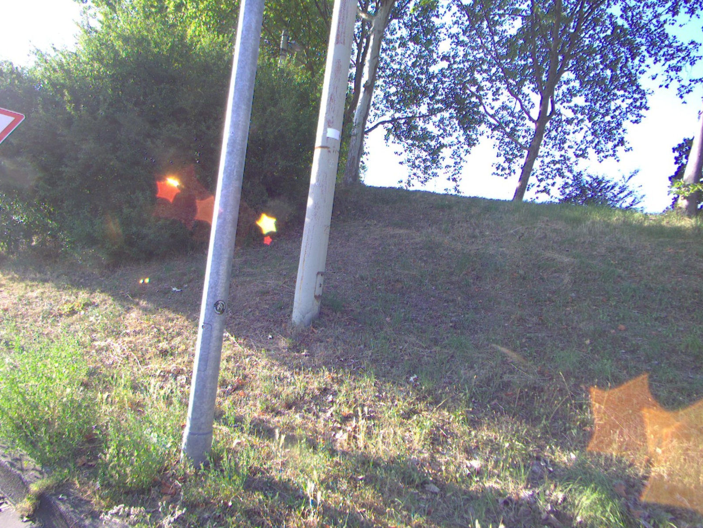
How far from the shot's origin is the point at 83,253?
831 cm

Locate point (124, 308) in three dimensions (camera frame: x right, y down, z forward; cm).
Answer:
(-354, 66, 657)

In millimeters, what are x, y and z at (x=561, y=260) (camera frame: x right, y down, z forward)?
(3771, -53, 8009)

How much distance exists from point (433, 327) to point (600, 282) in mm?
3344

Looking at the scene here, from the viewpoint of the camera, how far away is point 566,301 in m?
6.65

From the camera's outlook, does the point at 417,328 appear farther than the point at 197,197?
No

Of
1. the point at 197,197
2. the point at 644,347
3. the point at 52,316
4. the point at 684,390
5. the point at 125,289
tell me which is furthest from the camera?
the point at 197,197

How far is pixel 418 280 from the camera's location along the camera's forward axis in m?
7.29

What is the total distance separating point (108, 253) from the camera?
25.9 feet

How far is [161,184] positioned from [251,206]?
1966 mm

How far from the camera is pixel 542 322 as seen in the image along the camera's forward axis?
5.89m

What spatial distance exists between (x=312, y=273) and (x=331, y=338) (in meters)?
0.85

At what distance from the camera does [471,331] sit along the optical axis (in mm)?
5710

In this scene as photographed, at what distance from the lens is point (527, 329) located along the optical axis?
18.9 feet

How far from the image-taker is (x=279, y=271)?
7624 millimetres

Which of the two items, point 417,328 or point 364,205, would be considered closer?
point 417,328

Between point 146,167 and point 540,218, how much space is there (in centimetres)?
896

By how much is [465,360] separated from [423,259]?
12.1ft

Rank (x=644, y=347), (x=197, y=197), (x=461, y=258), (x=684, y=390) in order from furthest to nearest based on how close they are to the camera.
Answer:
(x=197, y=197) → (x=461, y=258) → (x=644, y=347) → (x=684, y=390)

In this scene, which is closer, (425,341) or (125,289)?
(425,341)

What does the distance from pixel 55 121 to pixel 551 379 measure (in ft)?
29.8

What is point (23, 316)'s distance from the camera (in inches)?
253

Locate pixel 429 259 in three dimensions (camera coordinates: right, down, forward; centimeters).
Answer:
(149, -8, 839)
